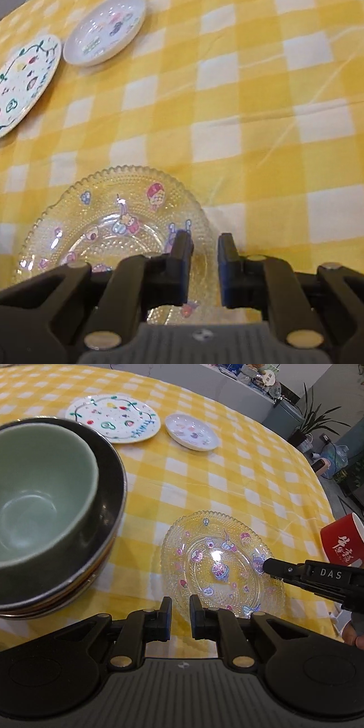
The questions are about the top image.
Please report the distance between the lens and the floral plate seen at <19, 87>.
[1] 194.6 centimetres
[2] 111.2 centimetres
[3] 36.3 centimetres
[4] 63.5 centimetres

3

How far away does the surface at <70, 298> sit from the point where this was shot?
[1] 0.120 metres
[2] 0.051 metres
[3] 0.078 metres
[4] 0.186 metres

3

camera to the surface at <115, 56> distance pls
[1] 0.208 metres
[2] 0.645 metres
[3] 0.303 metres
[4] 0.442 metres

3

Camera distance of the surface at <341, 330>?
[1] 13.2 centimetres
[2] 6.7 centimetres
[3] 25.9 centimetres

2

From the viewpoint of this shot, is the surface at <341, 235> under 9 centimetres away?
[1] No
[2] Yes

1

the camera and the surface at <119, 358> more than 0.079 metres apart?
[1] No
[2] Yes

1

